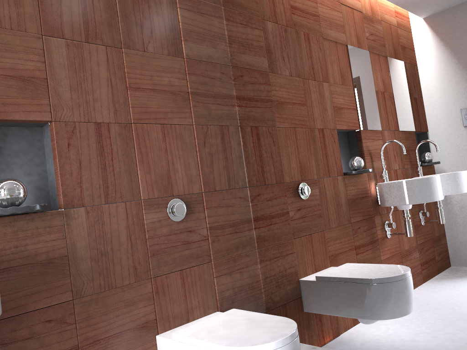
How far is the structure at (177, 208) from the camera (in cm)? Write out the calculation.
Edges: (176, 198), (176, 221)
True size ≈ 9.8 cm
Size in the image = 221 − 198 = 23 px
Focal length ≈ 400 px
Depth = focal length × true size / size in the image = 400 × 9.8 / 23 = 170.4 cm
